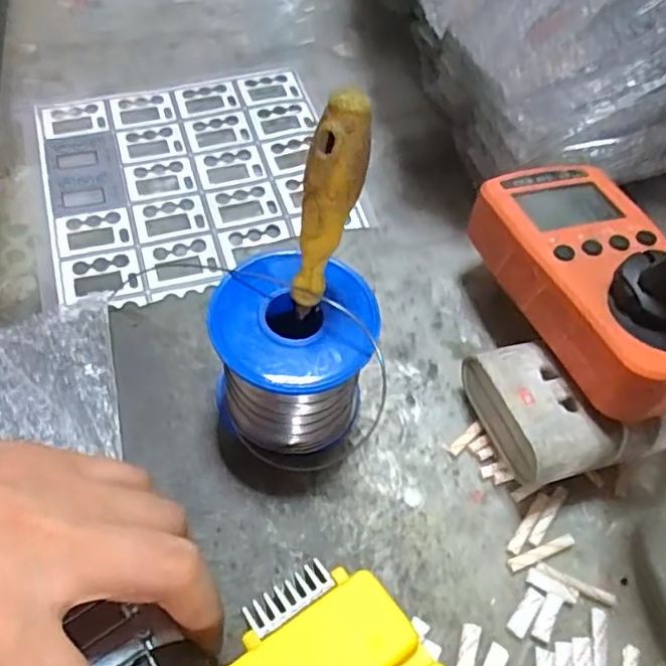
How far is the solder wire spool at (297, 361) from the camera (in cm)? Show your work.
Edges: (290, 251), (290, 469)
Real size ≈ 9.1 cm
Size in pixels = 469 − 251 = 218 px
Focal length ≈ 630 px
Depth = focal length × real size ÷ size in pixels = 630 × 9.1 ÷ 218 = 26.3 cm
